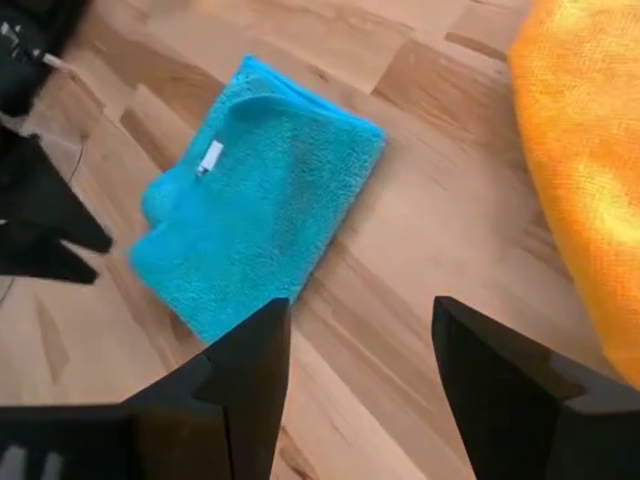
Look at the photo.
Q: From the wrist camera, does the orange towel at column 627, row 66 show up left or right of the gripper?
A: Right
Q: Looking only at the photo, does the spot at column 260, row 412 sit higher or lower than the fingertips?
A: Lower
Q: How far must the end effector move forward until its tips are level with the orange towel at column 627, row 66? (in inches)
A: 3.0 in
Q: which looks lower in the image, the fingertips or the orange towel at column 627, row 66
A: The fingertips
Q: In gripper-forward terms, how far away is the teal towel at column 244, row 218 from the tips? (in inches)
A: 6.5 in
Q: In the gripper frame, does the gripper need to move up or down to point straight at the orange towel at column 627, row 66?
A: Up
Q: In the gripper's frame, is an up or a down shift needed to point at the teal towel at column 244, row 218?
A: Down
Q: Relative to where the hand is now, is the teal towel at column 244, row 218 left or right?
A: Left
